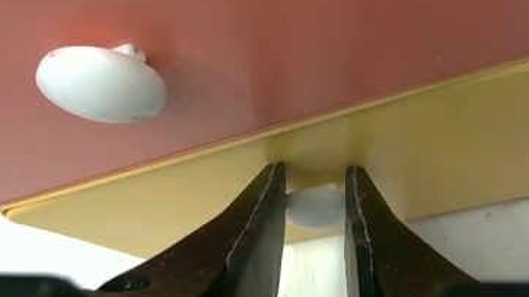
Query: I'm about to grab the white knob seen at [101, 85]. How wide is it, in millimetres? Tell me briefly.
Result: Around 21 mm, I'd say.
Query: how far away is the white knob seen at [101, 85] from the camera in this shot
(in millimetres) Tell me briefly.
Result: About 94 mm.
